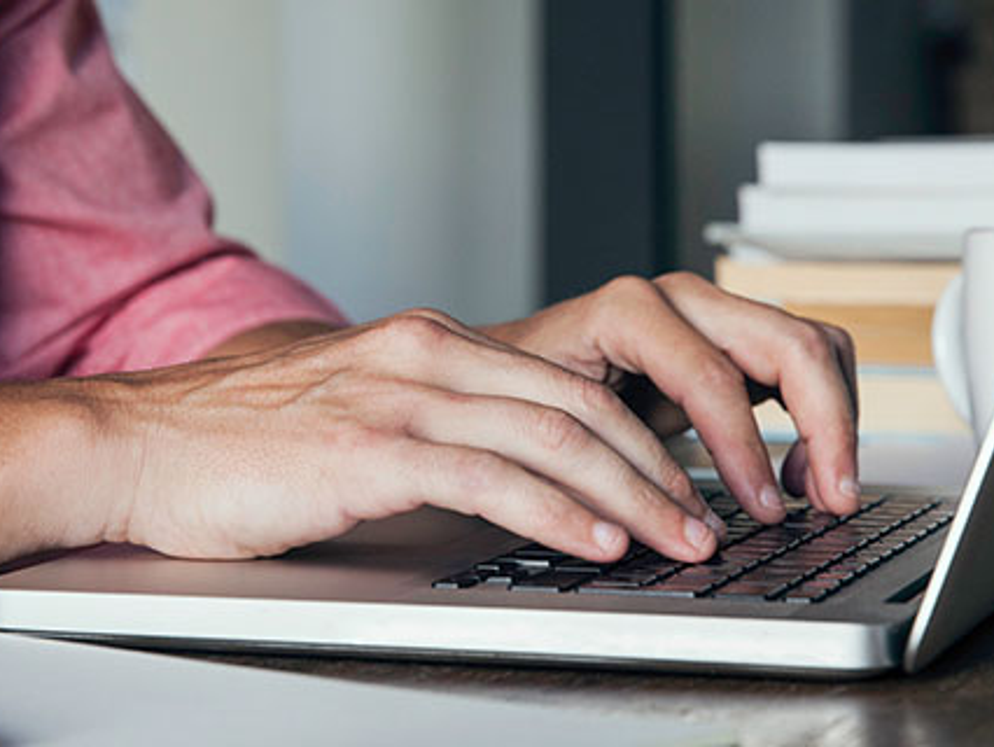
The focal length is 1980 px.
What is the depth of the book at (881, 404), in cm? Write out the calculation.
Edges: (754, 415), (958, 411)
True span ≈ 13.2 cm
Span in pixels = √((958 - 754)² + (415 - 411)²) = 204 px
Depth = focal length · true span / span in pixels = 1980 · 13.2 / 204 = 128.1 cm
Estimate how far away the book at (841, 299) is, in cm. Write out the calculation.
Edges: (714, 266), (958, 274)
True span ≈ 16.3 cm
Span in pixels = √((958 - 714)² + (274 - 266)²) = 244 px
Depth = focal length · true span / span in pixels = 1980 · 16.3 / 244 = 132.3 cm
